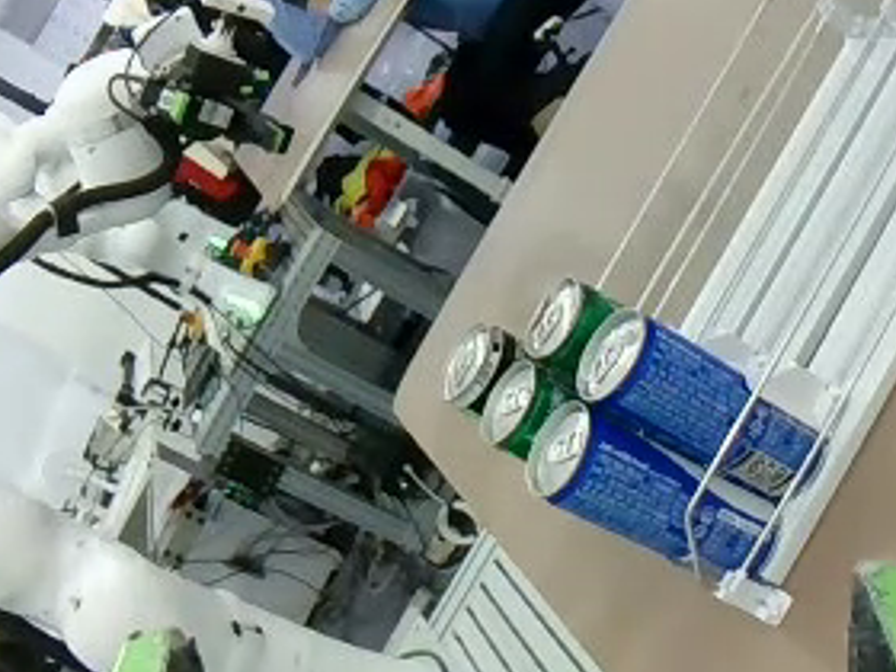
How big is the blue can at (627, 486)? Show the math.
Real size ≈ 13.1 cm
Endpoints: (537, 437), (750, 555)
Size in the image = √((750 - 537)² + (555 - 437)²) = 244 px
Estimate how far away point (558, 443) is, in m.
0.57
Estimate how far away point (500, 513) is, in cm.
90.1
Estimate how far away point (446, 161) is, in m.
2.85
